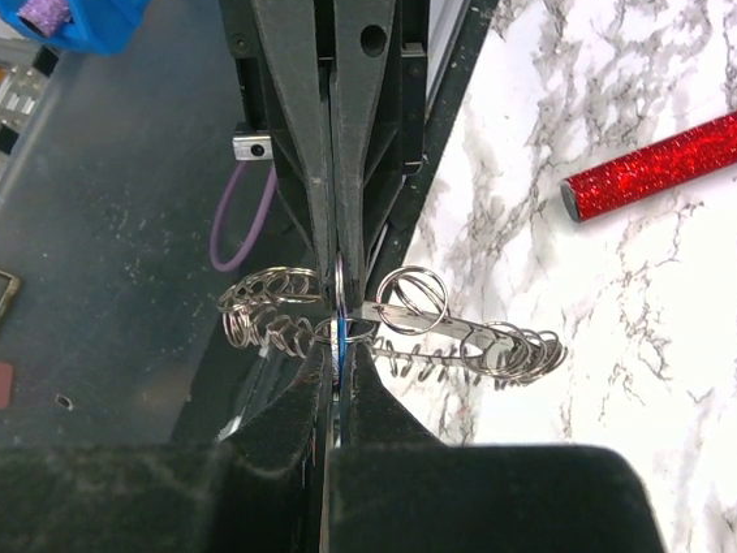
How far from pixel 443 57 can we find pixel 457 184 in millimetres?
144

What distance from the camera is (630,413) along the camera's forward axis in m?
0.383

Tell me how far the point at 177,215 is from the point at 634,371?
0.459m

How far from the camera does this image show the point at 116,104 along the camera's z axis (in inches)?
24.33

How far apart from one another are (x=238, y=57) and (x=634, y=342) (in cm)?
35.6

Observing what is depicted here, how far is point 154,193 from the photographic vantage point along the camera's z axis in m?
0.563

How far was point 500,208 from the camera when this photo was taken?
45.6cm

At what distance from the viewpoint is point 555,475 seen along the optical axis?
3.2cm

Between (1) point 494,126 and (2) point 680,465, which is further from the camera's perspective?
(1) point 494,126

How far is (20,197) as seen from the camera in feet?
2.025

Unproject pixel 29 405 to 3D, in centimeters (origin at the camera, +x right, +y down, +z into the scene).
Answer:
(-35.7, 13.6, 52.6)

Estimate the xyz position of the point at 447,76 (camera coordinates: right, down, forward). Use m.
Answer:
(0.079, -0.200, 0.513)

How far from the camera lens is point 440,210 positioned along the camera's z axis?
47.0cm

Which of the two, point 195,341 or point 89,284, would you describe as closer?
point 195,341

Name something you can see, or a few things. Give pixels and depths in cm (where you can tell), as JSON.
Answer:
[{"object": "keyring", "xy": [466, 337]}, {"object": "blue key", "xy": [340, 333], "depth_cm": 15.1}]

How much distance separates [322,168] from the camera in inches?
6.07

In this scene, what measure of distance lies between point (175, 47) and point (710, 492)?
695 millimetres
